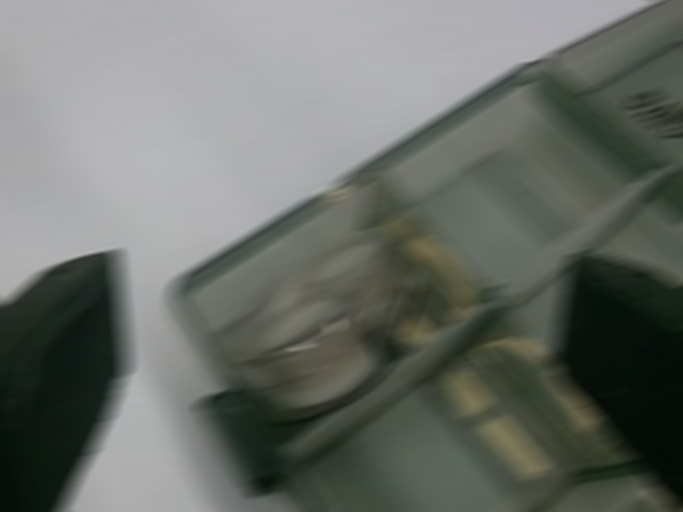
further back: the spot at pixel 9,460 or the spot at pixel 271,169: The spot at pixel 271,169
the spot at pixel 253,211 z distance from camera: 19.8 cm
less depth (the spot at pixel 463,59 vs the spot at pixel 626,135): The spot at pixel 626,135
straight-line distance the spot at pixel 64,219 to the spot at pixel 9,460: 15.1 cm
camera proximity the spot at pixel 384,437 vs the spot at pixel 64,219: The spot at pixel 384,437
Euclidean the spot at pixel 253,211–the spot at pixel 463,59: 10.8 cm
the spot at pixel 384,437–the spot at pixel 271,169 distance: 10.0 cm
